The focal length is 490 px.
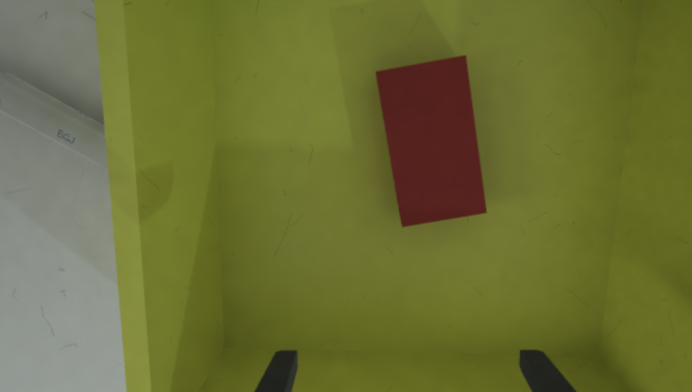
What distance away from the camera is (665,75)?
16.7 cm

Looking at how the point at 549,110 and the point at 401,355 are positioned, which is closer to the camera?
the point at 549,110

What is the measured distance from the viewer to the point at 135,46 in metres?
0.133

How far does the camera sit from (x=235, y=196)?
0.206m

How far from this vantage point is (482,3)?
7.31 inches

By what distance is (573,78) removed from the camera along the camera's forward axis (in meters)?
0.189

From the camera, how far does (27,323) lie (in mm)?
226

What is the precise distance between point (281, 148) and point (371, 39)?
5.6cm

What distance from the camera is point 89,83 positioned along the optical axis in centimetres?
20.3

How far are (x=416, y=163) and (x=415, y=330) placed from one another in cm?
7.8

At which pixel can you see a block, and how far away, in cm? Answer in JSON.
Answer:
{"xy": [432, 140], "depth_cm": 18.1}

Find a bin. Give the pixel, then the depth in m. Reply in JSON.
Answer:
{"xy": [435, 318], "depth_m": 0.213}

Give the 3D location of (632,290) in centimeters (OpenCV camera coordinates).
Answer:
(11.2, 3.7, 18.6)

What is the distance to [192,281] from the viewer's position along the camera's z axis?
0.589 feet

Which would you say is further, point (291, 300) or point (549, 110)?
point (291, 300)

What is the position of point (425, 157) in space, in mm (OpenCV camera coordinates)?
(30, -14, 182)

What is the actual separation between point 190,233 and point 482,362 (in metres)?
0.132

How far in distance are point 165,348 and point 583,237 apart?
16.6cm
